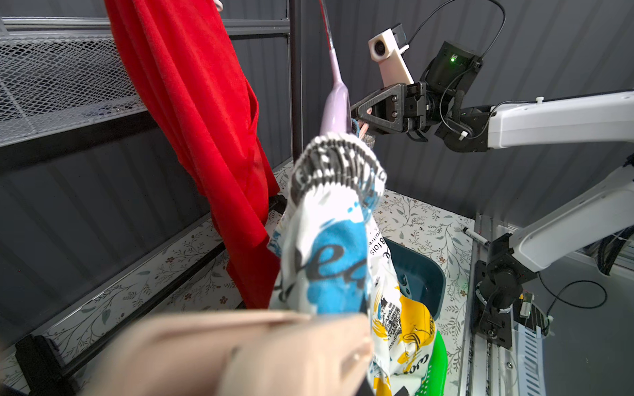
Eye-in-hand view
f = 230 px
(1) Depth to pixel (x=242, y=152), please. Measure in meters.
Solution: 0.212
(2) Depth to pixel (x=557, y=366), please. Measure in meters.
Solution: 0.430
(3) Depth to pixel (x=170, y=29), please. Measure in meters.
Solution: 0.155
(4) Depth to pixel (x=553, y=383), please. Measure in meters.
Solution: 0.410
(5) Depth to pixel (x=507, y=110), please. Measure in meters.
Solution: 0.342
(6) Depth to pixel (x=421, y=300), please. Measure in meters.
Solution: 0.520
